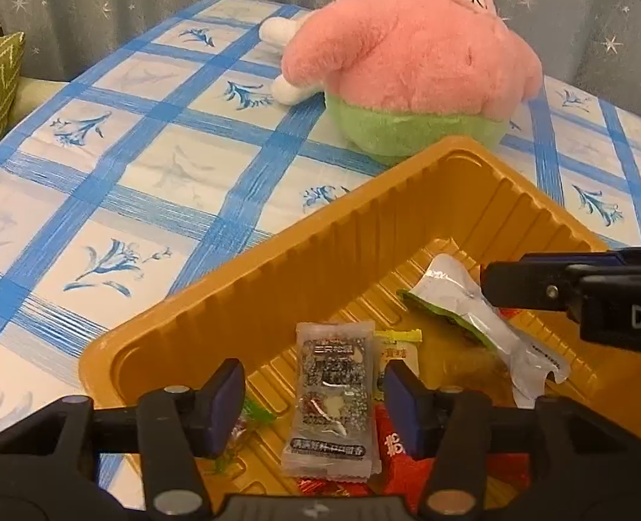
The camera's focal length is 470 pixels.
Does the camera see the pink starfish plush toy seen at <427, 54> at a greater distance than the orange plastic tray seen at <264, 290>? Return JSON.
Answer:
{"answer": true}
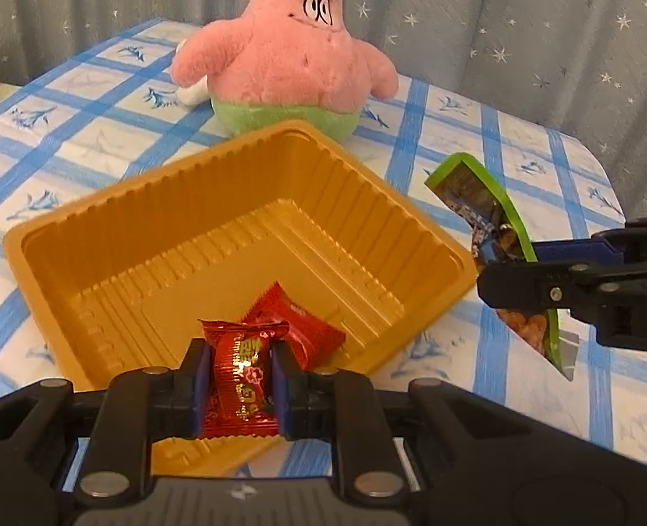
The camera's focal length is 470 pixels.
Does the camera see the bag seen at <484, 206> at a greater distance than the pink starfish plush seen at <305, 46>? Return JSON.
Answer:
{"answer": false}
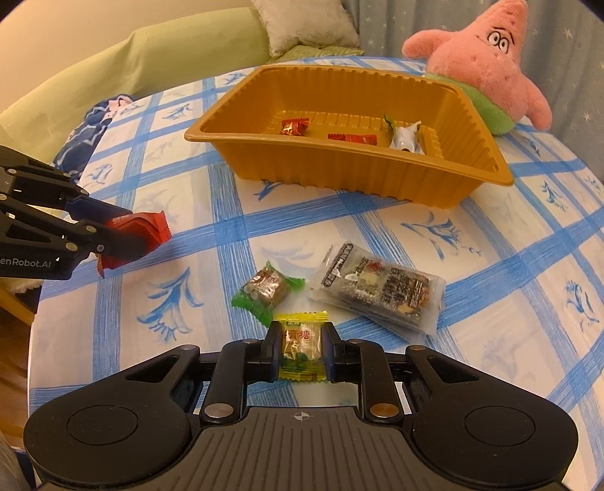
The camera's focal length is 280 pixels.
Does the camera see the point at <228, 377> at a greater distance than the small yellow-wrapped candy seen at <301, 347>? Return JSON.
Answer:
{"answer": false}
